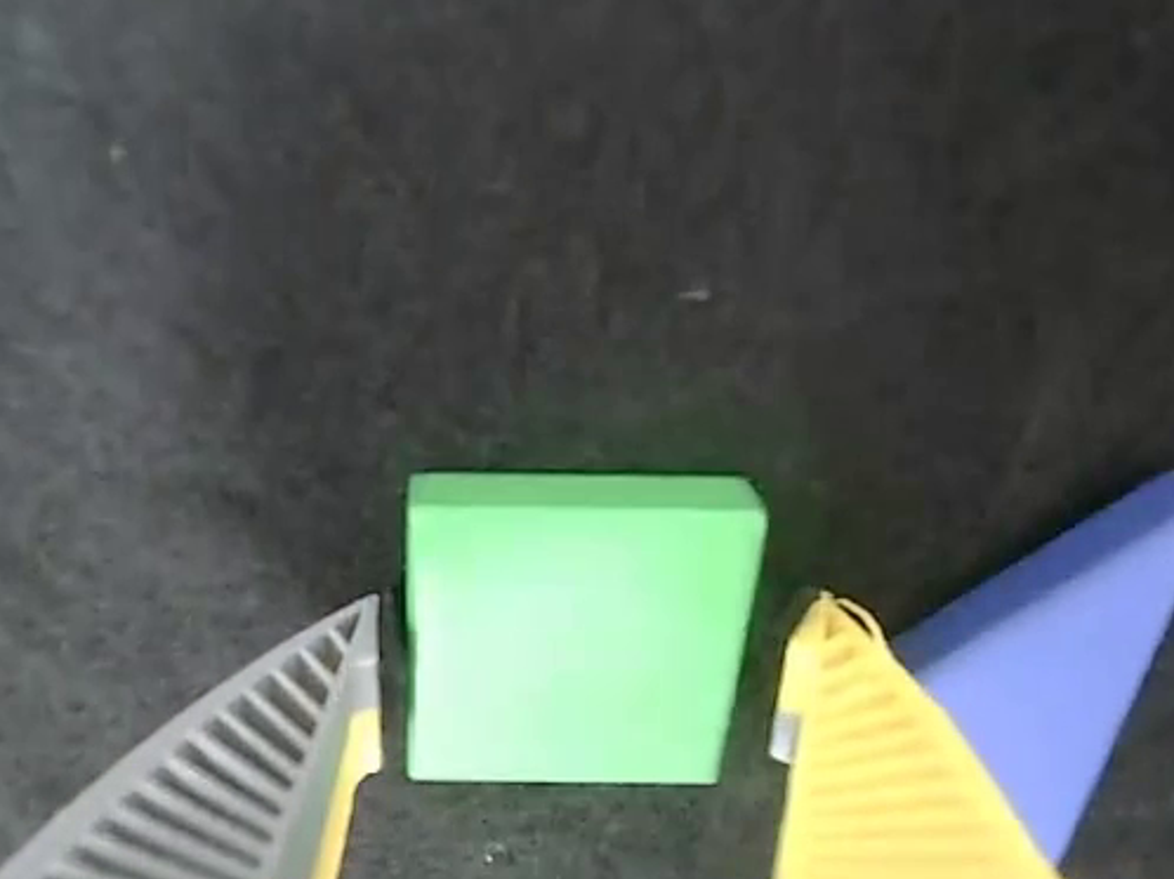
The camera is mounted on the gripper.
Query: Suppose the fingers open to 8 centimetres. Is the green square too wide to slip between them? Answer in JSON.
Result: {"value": false}
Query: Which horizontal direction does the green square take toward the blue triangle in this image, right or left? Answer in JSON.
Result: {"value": "right"}
